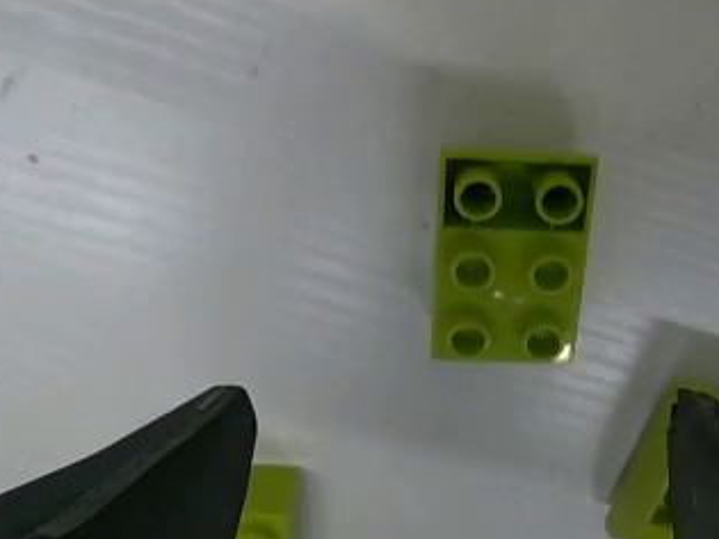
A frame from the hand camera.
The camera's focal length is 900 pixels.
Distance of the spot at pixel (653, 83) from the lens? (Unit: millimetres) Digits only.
184
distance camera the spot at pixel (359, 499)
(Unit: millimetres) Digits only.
236
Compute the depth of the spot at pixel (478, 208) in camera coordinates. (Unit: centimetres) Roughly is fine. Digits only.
18
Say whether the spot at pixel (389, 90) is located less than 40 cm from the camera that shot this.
yes
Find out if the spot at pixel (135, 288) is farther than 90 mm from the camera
yes
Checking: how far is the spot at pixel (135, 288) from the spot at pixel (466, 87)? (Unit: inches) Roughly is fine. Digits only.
3
